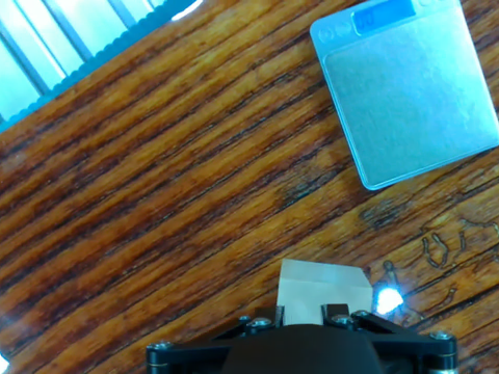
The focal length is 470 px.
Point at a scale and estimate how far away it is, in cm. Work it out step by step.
Pixel: (400, 65)
Edges: (336, 107), (477, 59)
Size in the image = √((477 - 336)² + (107 - 59)²) = 149 px
Real size ≈ 10.4 cm
Distance from the camera = focal length · real size / size in the image = 470 · 10.4 / 149 = 32.8 cm
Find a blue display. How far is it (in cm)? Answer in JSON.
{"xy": [375, 17], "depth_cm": 32.8}
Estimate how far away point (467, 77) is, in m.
0.331
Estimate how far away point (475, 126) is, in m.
0.333
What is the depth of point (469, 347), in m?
0.360
